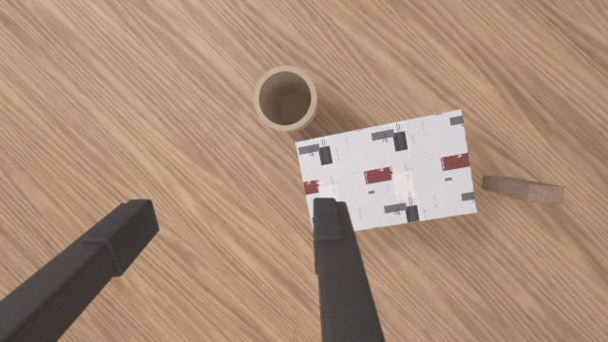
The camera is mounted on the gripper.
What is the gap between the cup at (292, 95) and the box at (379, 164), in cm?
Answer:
Approx. 0.9 cm
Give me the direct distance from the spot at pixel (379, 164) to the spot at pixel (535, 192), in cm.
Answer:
Approx. 10.0 cm
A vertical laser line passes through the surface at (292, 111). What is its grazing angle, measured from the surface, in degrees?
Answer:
Approx. 90°
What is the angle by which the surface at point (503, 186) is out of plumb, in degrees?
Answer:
Approx. 0°
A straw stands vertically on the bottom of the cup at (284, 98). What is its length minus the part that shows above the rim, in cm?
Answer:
Approx. 5.2 cm
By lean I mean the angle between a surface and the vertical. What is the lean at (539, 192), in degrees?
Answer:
Approx. 90°
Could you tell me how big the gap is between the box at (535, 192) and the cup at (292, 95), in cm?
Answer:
Approx. 15.1 cm
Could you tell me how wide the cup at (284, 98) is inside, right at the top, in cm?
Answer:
Approx. 3.8 cm
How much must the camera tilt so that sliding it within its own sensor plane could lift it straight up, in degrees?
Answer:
Approx. 82°
